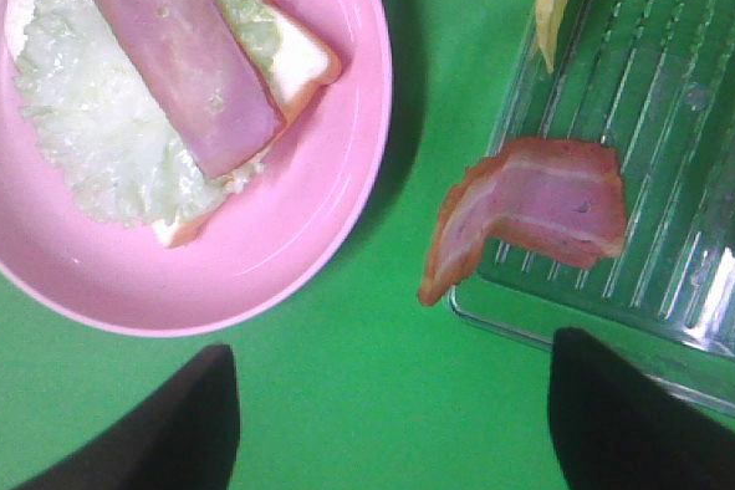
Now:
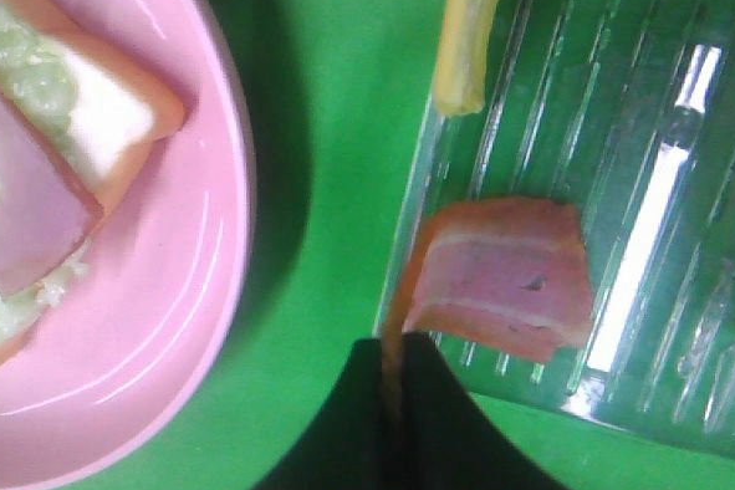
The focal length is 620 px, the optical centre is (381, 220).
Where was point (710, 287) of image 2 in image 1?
[716, 218]
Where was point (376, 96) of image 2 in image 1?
[475, 65]
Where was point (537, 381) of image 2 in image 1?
[580, 287]
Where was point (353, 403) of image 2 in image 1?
on the gripper
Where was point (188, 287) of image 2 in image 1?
[328, 193]
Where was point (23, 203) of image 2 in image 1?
[236, 111]
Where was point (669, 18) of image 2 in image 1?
[687, 20]
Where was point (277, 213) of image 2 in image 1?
[395, 148]
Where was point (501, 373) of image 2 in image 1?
[552, 280]
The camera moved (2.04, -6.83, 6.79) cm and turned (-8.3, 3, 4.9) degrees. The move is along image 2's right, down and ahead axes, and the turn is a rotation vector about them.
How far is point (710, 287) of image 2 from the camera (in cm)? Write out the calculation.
Same point in image 1: (716, 218)
Lens distortion: small
Without the rotation = (716, 218) rotated by (8.3, -3, -4.9) degrees = (674, 102)
Parallax in y = 102 − 287 = -185 px
Pixels from centre = 102 − 220 = -118 px
Depth = (focal length × move down − pixels from centre × move ahead) ÷ parallax = (620 × (-6.83) − (-118) × 6.79) ÷ (-185) = (-4234.6 − (-801.22)) ÷ (-185) = -3433.38 ÷ (-185) = 18.6 cm
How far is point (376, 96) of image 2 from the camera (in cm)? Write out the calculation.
Same point in image 1: (475, 65)
Lens distortion: small
Without the rotation = (475, 65) rotated by (8.3, -3, -4.9) degrees = (428, -40)
Parallax in y = -40 − 96 = -136 px
Pixels from centre = -40 − 220 = -260 px
Depth = (focal length × move down − pixels from centre × move ahead) ÷ parallax = (620 × (-6.83) − (-260) × 6.79) ÷ (-136) = (-4234.6 − (-1765.4)) ÷ (-136) = -2469.2 ÷ (-136) = 18.2 cm
